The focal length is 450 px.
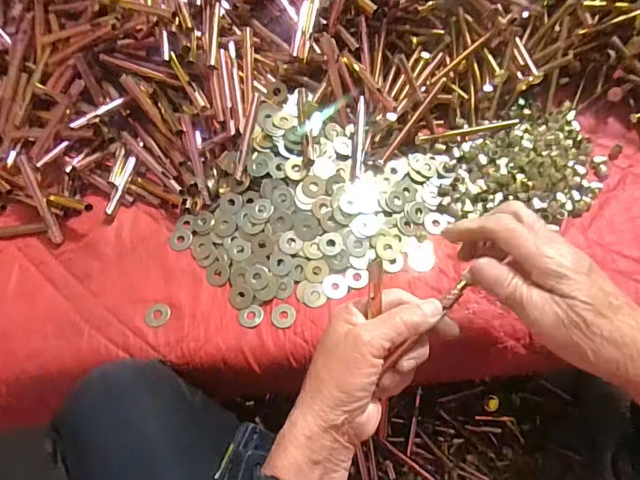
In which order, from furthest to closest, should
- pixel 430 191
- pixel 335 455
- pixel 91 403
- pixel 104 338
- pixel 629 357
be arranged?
pixel 430 191 > pixel 104 338 > pixel 91 403 > pixel 335 455 > pixel 629 357

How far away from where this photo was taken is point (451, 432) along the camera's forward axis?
0.56 m

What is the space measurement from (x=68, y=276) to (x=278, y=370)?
0.22 meters

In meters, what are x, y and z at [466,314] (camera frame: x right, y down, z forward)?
(0.127, 0.064, 0.386)

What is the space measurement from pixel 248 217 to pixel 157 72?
0.613 ft

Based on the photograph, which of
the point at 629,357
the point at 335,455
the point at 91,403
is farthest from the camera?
the point at 91,403

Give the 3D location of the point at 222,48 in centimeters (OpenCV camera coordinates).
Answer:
(-9.9, -19.3, 45.0)

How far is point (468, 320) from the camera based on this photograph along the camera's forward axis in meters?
0.39

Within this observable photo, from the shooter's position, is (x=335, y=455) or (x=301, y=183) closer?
(x=335, y=455)

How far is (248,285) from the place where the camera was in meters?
0.40

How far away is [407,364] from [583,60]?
1.282 feet

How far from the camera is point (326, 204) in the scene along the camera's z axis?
414 millimetres

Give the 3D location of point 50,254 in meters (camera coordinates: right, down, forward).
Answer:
(-0.261, 0.014, 0.433)

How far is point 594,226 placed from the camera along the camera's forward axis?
0.41 metres

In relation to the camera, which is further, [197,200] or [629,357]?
[197,200]

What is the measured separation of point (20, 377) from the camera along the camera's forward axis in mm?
402

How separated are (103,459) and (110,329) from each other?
10.7 cm

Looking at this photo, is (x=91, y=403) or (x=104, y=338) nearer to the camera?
(x=91, y=403)

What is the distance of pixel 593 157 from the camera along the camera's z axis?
445 millimetres

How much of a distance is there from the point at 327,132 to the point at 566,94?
27.1 centimetres

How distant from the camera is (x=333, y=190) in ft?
1.37

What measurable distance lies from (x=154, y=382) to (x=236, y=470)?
0.10 m

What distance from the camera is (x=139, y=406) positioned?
0.35m
